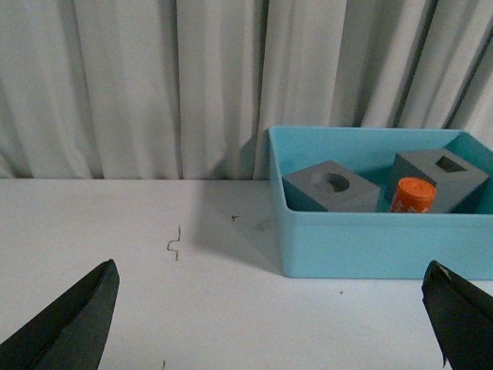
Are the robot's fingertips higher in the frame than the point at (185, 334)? Yes.
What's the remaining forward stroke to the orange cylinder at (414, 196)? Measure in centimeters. About 31.7 cm along the axis.
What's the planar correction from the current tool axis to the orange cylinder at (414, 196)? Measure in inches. Move the gripper 8.7 in to the right and 6.9 in down.
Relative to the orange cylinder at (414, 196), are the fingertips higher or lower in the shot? In the shot, the fingertips appear lower than the orange cylinder at (414, 196).
